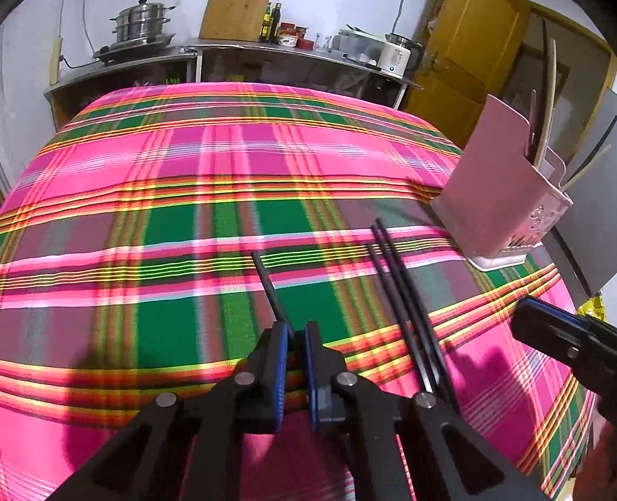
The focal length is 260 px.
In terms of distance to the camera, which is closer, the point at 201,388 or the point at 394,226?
the point at 201,388

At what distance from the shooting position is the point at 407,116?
0.526 meters

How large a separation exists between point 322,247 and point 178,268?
3.64 inches

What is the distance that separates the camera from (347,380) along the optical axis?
76 mm

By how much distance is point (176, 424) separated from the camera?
5.4cm

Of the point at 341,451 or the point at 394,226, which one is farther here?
the point at 394,226

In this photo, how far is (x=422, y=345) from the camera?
13.9 centimetres

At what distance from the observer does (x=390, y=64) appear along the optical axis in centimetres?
96.6

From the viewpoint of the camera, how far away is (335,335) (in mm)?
132

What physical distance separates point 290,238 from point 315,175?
0.271ft

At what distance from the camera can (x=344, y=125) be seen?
1.072 ft

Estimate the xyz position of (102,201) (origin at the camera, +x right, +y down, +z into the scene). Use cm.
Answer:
(-15.7, -4.0, 14.6)

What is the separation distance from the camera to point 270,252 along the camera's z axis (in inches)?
6.17

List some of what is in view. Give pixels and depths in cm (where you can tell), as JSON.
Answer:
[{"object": "yellow door", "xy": [478, 48]}, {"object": "cutting board", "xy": [238, 6]}, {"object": "steel counter", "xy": [286, 49], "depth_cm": 89.0}, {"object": "single black chopstick", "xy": [266, 282], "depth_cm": 14.2}, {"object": "steamer pot", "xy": [142, 21]}, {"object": "plaid tablecloth", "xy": [175, 205], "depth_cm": 16.2}]

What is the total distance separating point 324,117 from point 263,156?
0.519ft

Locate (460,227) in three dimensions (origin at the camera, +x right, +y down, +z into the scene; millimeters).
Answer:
(150, -24, 219)

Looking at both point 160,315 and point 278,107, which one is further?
point 278,107

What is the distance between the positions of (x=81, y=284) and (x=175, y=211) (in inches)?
3.27
